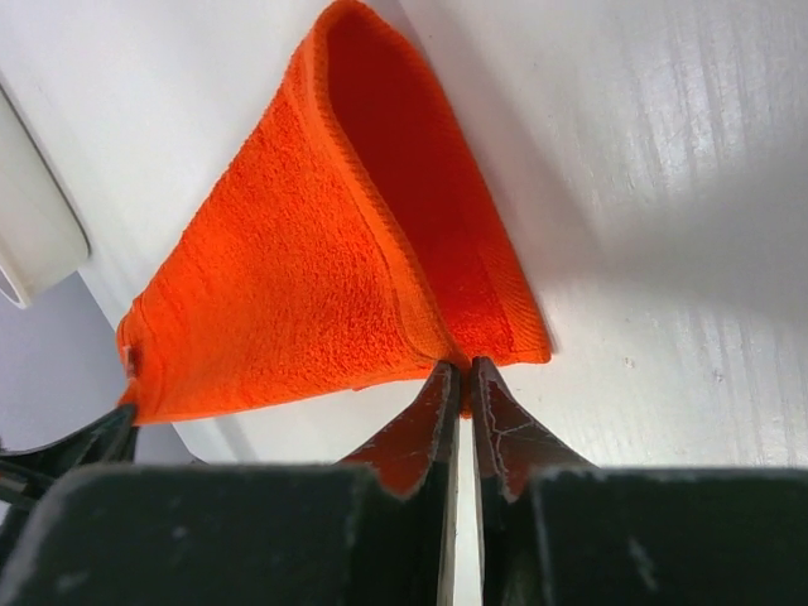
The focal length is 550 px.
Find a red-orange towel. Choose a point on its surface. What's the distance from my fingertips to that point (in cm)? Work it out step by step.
Where the fingertips would meet: pixel (464, 366), depth ≈ 15.0 cm
Red-orange towel: pixel (341, 278), depth ≈ 18.6 cm
Forward = object depth − fingertip depth = 18.6 − 15.0 = 3.6 cm
Right of the fingertips ≈ -4.2 cm
Down from the fingertips ≈ -2.6 cm
Total distance = √(forward² + right² + down²) = √(3.6² + (-4.2)² + (-2.6)²) = 6.1 cm
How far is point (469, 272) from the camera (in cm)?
17.5
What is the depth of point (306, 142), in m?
0.177
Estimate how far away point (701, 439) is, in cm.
15.5
